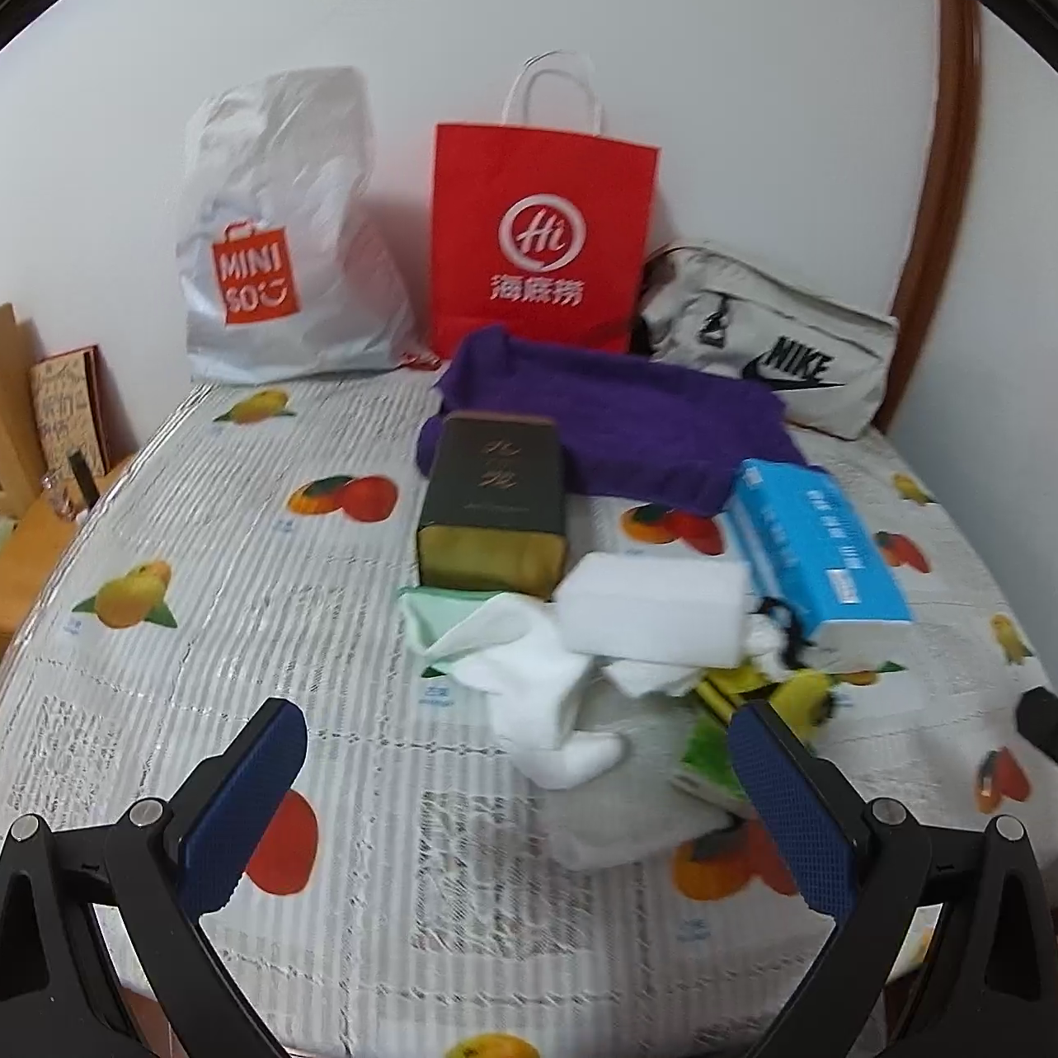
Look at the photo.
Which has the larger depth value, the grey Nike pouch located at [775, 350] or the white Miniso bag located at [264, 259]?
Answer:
The grey Nike pouch.
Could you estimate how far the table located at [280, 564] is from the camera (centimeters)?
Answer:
About 30.4 centimeters.
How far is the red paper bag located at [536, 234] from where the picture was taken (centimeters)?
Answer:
About 44.3 centimeters.
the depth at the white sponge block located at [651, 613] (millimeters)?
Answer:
About 201 millimeters.
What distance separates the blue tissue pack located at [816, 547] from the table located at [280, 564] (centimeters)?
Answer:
About 34.5 centimeters.
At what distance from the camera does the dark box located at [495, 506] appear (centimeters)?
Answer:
About 26.7 centimeters.
